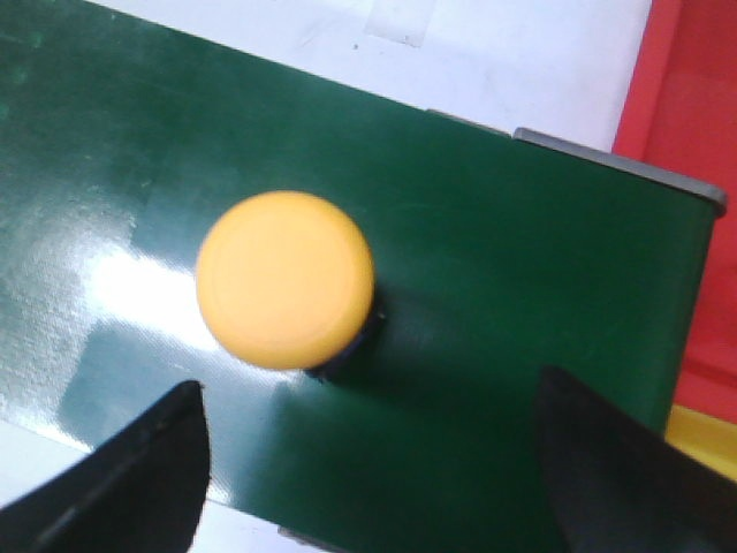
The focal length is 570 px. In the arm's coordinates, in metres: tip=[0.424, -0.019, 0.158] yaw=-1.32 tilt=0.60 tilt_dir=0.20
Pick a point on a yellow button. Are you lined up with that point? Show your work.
Yellow button: at (285, 265)
Spot straight below the gripper: (370, 413)
Error right in the picture ≈ -0.019 m
Error up in the picture ≈ 0.028 m
Picture right, in the arm's axes = (cos(yaw), sin(yaw)) = (cos(-1.32), sin(-1.32)) = (0.248, -0.969)
Picture up, in the arm's axes = (-sin(yaw), cos(yaw)) = (0.969, 0.248)
Move = error right × picture right + error up × picture up = -0.019 × (0.248, -0.969) + 0.028 × (0.969, 0.248) = (0.022, 0.025) m
Goal = tip + move = (0.424, -0.019) + (0.022, 0.025) = (0.446, 0.006) m
Length of the move = √(0.022² + 0.025²) = 0.033 m
Lined up (within 0.02 m)? 0.033 ≥ 0.02, so no
